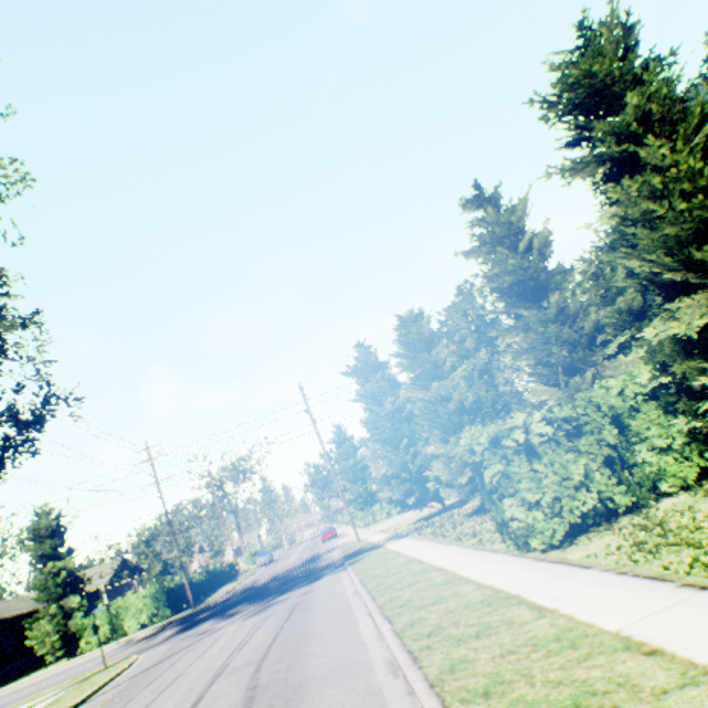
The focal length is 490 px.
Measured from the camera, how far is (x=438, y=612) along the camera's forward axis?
8.19 meters

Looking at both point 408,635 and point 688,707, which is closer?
point 688,707

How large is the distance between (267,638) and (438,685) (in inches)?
335

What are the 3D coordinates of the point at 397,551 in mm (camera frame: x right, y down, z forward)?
(1695, 7869, 18870)

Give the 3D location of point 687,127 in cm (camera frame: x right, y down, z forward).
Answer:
(634, -427, 991)

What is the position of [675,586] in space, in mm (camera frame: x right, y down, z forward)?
(3676, 2694, 5594)

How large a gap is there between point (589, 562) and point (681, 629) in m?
3.34

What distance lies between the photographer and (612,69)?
33.9 feet

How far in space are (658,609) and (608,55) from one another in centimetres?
1025

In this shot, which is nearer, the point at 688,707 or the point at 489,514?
the point at 688,707

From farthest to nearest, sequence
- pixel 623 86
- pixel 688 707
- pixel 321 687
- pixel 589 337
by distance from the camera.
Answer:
1. pixel 589 337
2. pixel 623 86
3. pixel 321 687
4. pixel 688 707

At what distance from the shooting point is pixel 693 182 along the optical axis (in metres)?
9.19

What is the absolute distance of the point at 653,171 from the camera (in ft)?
34.3

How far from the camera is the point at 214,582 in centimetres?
4552

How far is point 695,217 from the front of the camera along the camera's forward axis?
9.36 metres

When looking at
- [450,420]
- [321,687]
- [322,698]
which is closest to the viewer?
[322,698]

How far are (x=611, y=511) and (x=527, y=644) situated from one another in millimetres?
7138

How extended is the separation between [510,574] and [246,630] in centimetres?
980

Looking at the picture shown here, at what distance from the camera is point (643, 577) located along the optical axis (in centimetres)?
625

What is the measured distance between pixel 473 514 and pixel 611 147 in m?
16.1

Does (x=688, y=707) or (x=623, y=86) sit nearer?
(x=688, y=707)

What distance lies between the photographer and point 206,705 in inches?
327

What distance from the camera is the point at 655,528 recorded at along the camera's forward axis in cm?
849
